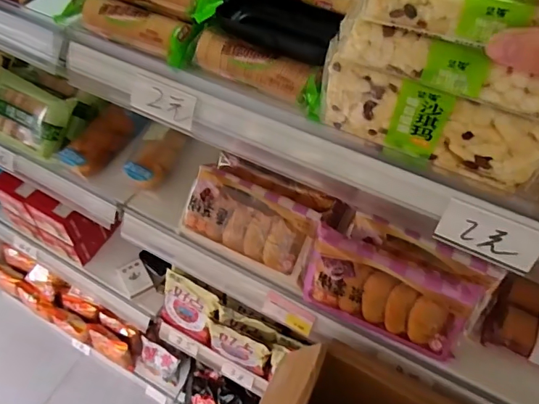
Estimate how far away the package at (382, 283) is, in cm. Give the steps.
Endpoints: (307, 262), (466, 325)
True span ≈ 20.7 cm
Span in pixels = √((466 - 307)² + (325 - 262)²) = 171 px
Focal length ≈ 460 px
Depth = focal length · true span / span in pixels = 460 · 20.7 / 171 = 55.7 cm
